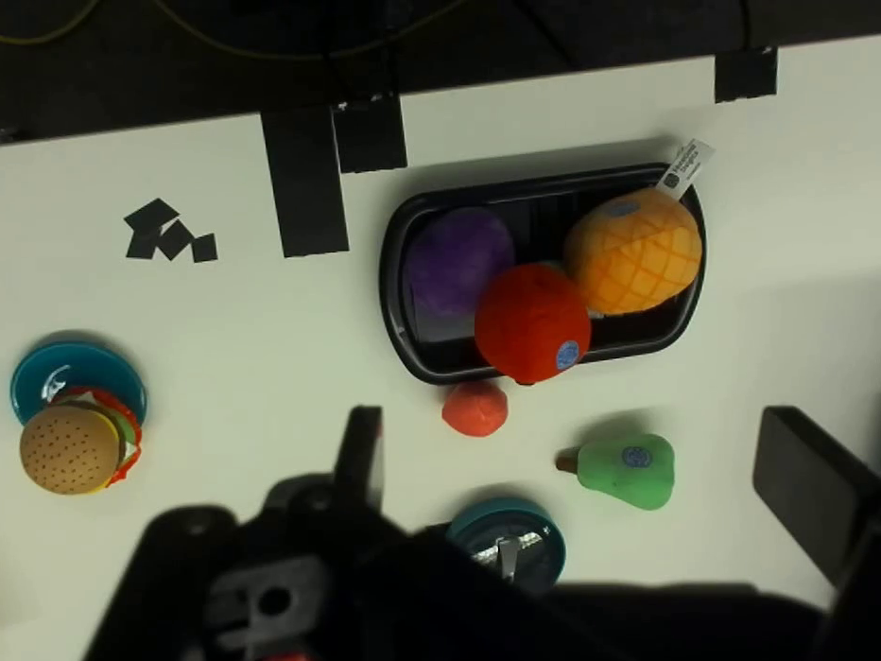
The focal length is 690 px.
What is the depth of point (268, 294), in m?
0.536
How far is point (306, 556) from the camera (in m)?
0.108
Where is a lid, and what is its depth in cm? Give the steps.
Pixel: (535, 553)
Endpoints: (465, 506), (563, 566)
Span in pixels = sqrt((563 - 465)**2 + (566 - 506)**2) = 115 px
Actual span ~ 10.8 cm
Depth = focal length * actual span / span in pixels = 690 * 10.8 / 115 = 64.8 cm
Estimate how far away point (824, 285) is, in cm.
59.9
